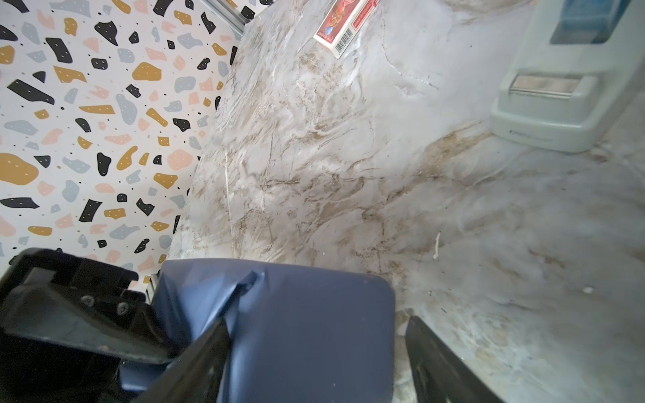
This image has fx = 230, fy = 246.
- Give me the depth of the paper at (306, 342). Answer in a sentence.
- Looking through the camera, the paper at (306, 342) is about 0.106 m away.
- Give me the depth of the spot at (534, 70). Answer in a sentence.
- Looking through the camera, the spot at (534, 70) is about 0.129 m away.
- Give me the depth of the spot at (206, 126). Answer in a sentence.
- Looking through the camera, the spot at (206, 126) is about 0.667 m away.
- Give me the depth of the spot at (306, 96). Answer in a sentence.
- Looking through the camera, the spot at (306, 96) is about 0.336 m away.
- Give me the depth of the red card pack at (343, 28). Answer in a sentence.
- Looking through the camera, the red card pack at (343, 28) is about 0.284 m away.
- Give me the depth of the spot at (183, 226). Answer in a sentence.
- Looking through the camera, the spot at (183, 226) is about 0.563 m away.
